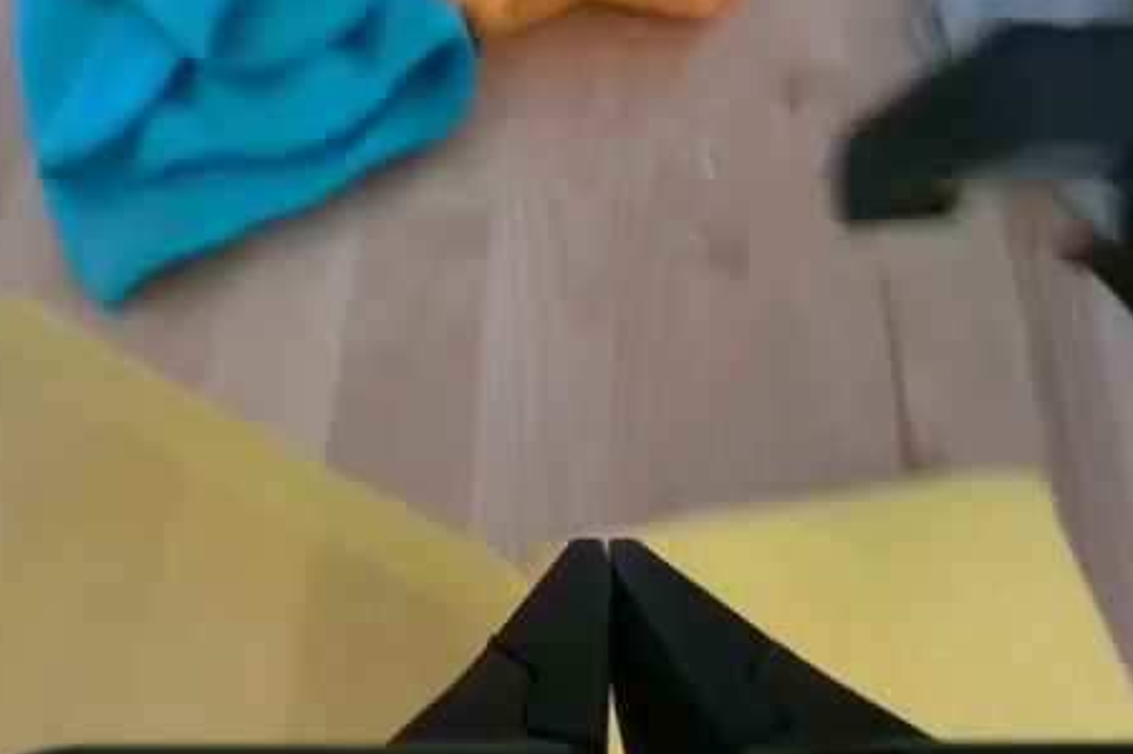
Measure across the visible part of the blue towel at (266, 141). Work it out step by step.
Physical size ≈ 14.6 cm
Edges: (34, 141), (437, 141)
Apparent size = 437 - 34 = 403 px
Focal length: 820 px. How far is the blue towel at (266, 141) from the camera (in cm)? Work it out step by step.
Distance from the camera = focal length · physical size / apparent size = 820 · 14.6 / 403 = 29.7 cm
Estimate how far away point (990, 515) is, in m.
0.25
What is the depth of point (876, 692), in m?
0.23
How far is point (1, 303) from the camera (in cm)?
29.1
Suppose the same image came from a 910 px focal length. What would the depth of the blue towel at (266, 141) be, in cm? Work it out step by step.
Distance from the camera = focal length · physical size / apparent size = 910 · 14.6 / 403 = 33.0 cm
